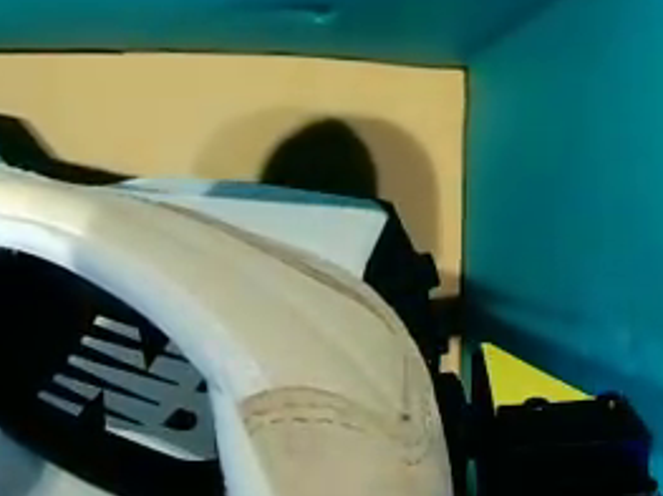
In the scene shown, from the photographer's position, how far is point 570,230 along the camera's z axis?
13.6cm

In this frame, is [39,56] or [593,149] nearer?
[593,149]

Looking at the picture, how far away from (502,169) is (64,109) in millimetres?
175

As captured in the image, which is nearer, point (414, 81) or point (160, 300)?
point (160, 300)

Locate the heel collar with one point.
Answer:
(328, 454)

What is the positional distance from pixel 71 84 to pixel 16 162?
1.60 inches

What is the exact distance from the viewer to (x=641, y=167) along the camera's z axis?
103 millimetres

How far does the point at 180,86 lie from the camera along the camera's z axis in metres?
0.200

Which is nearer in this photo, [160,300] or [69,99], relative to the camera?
[160,300]

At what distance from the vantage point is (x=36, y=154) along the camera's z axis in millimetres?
195

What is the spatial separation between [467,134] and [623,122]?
105 millimetres

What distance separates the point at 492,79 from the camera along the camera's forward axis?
18.5 centimetres

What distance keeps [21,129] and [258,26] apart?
4.46 inches

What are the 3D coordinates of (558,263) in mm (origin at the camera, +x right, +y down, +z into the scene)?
(64, 6, 143)

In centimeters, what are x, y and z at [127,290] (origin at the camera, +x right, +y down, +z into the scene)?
(-3.3, 0.8, 8.2)

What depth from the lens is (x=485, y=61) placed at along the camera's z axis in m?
0.190

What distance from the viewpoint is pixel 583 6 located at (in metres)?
0.120

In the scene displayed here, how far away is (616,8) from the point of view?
0.106 metres
